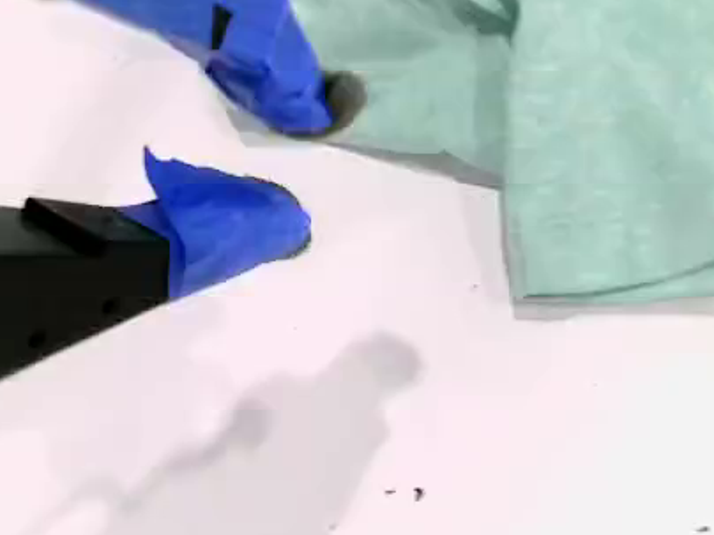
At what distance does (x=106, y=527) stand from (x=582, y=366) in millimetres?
143

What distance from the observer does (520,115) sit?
19.7cm

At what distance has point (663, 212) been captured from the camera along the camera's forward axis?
0.590 feet

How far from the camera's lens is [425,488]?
19.6 centimetres

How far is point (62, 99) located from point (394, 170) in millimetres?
132

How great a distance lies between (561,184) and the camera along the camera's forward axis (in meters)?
0.19

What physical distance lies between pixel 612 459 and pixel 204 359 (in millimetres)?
116

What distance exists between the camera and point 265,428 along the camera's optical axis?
21.6 centimetres

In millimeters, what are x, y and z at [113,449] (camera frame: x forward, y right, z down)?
(232, -71, 58)

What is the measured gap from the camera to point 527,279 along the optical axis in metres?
0.19

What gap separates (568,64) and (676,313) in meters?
0.07

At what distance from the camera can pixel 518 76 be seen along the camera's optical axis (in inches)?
7.81

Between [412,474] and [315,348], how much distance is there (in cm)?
4.5

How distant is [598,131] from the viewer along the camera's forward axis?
0.19 meters

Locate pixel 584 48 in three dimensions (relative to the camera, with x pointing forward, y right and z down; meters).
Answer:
(0.194, 0.059, -0.063)

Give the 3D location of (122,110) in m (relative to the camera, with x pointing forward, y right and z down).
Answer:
(0.259, -0.079, -0.059)

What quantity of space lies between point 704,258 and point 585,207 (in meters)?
0.03

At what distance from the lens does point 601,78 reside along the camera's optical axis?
19.1cm
